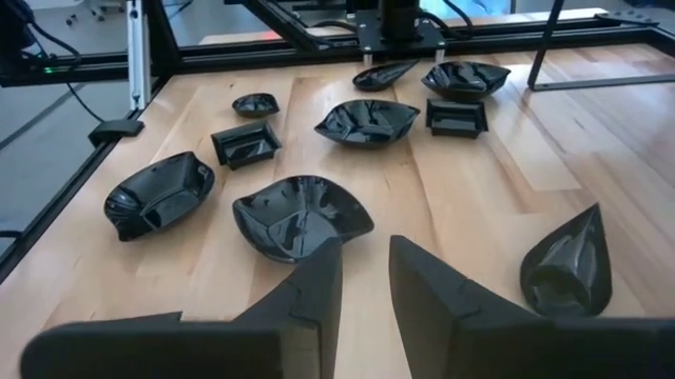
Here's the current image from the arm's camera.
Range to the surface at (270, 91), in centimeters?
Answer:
47.1 centimeters
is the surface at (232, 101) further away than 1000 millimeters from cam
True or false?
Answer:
False
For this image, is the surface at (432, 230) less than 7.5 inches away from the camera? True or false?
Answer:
False
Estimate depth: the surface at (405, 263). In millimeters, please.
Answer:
88 millimeters
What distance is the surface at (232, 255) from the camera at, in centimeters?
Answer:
26.3 centimeters
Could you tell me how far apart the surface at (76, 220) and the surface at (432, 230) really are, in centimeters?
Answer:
31.0 centimeters
